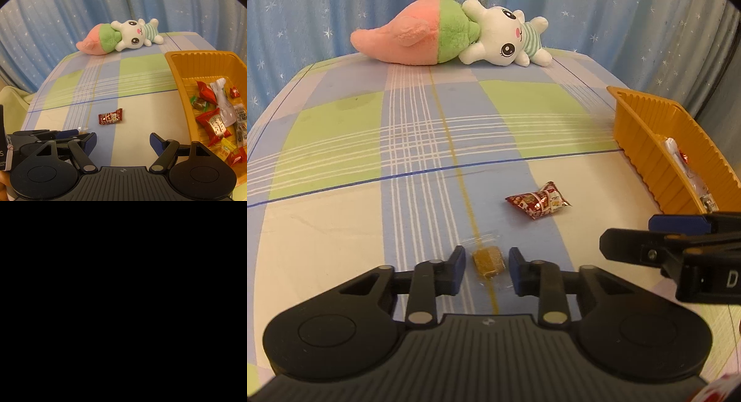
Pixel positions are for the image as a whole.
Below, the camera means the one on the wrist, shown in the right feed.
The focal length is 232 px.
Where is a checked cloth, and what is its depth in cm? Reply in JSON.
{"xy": [340, 216], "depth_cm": 17.5}
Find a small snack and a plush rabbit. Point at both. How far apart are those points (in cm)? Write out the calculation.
Small snack: pixel (488, 263), depth: about 16.3 cm
Plush rabbit: pixel (503, 40), depth: about 33.3 cm
Offset in the image plane: about 31.7 cm
Depth offset = 33.3 - 16.3 = 17.0 cm
Straight-line distance = sqrt(offset in the image plane^2 + depth offset^2) = sqrt(31.7^2 + 17.0^2) = 36.0 cm
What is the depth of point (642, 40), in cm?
55.5
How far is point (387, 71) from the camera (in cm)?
33.6
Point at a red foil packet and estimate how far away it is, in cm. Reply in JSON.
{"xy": [539, 201], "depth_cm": 19.3}
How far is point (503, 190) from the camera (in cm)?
21.4
